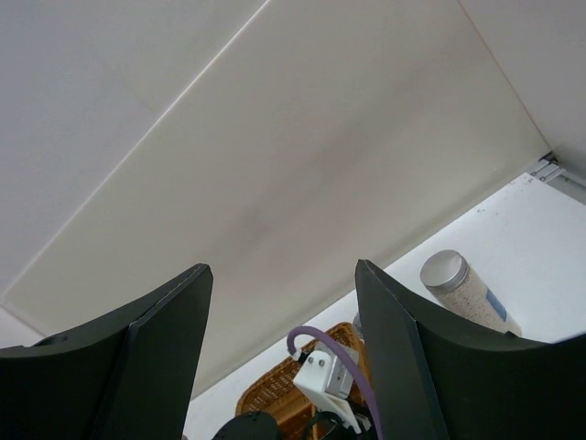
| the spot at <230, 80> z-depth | 26 inches |
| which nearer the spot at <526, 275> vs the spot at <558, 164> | the spot at <526, 275> |
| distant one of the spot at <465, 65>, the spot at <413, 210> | the spot at <413, 210> |
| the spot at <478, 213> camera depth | 28 inches |
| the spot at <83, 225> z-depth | 31 inches |
